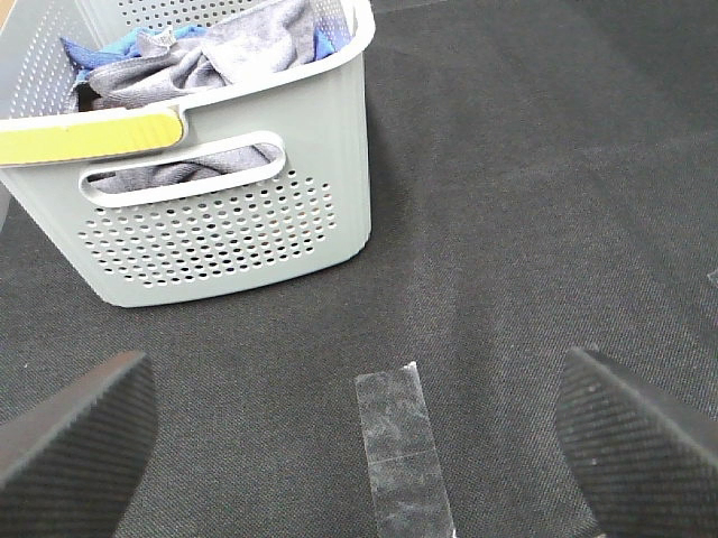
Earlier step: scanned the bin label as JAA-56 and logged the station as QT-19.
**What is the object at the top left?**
Basket

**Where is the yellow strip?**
On the basket's rim

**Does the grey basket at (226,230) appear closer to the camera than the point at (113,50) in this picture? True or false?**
True.

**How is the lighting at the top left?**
Bright, slightly overexposed

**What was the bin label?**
JAA-56

